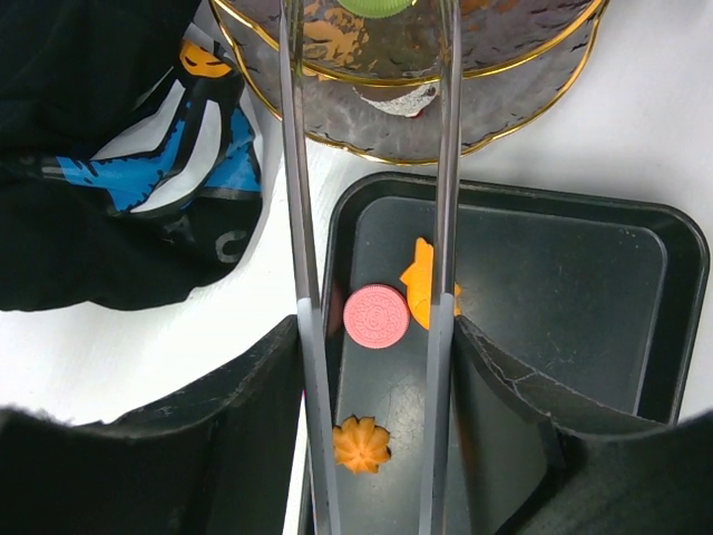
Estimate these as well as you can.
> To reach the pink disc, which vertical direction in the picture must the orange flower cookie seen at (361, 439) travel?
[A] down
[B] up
B
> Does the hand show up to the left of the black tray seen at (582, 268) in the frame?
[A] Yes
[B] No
A
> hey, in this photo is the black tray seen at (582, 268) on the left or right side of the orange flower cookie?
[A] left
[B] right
B
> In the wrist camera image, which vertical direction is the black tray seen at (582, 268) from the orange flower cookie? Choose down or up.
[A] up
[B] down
A
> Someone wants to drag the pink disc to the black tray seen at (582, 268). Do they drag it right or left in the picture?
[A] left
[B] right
B
